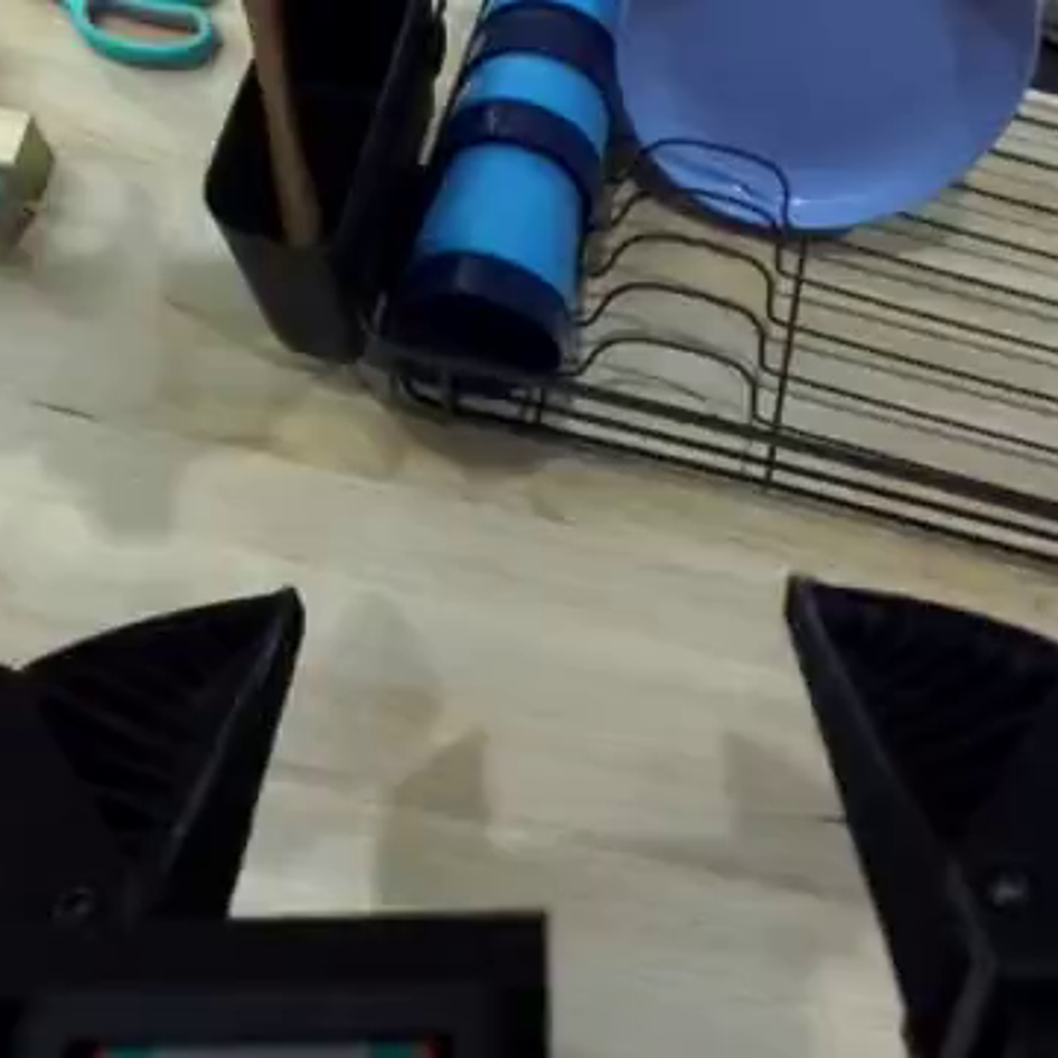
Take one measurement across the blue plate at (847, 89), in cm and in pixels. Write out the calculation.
Real size: about 16.9 cm
Edges: (627, 114), (1015, 114)
Size in the image = 1015 - 627 = 388 px
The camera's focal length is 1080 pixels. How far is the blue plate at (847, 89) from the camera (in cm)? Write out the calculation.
Distance from the camera = focal length * real size / size in the image = 1080 * 16.9 / 388 = 47.0 cm
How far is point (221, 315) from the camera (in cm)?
51.1
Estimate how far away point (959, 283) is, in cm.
55.3
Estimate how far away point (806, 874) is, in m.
0.452
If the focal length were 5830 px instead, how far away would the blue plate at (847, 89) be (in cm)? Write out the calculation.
Distance from the camera = focal length * real size / size in the image = 5830 * 16.9 / 388 = 253.9 cm
